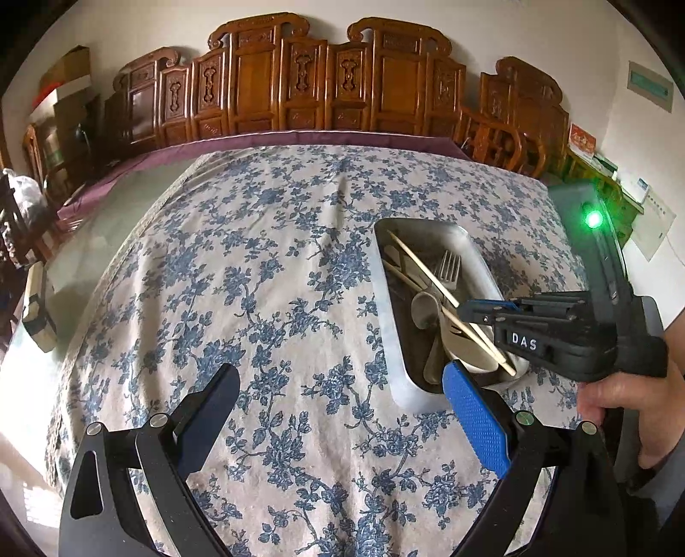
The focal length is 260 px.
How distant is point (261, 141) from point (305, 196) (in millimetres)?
774

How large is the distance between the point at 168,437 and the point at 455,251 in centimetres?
33.9

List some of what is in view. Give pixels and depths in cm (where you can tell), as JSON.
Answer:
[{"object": "pale wooden chopstick", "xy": [428, 272], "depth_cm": 26.0}, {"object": "tablecloth", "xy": [257, 300], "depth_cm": 27.8}, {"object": "metal tray", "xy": [392, 326], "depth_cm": 20.6}, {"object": "small box", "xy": [39, 309]}]

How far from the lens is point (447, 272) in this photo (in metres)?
0.309

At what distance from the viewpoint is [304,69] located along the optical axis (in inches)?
35.77

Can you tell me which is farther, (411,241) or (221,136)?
(221,136)

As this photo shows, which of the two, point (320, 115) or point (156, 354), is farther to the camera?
point (320, 115)

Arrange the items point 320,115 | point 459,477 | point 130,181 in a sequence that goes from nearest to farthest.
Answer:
point 459,477 → point 130,181 → point 320,115

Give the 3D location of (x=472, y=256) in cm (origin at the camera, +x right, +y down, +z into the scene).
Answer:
(15.3, -4.1, 28.2)

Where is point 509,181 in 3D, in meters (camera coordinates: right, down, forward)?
(0.468, -0.308, 0.583)

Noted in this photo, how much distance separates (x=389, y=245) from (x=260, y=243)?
17.1cm

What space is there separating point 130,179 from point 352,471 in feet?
2.803

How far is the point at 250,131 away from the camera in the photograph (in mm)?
1081

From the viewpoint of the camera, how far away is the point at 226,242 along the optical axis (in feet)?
1.117

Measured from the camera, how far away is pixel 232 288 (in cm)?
28.7

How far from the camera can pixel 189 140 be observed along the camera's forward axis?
41.79 inches

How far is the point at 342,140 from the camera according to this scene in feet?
3.162

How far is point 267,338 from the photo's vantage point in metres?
0.249
